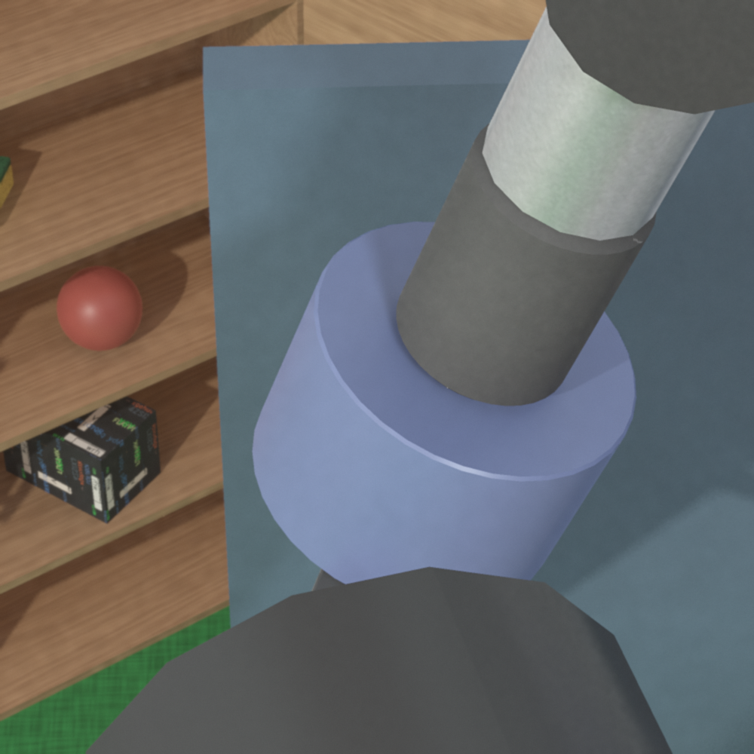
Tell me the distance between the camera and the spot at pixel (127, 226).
1.572 m
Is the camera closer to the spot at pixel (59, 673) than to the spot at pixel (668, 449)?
nope
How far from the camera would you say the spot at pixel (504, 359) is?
0.473 m
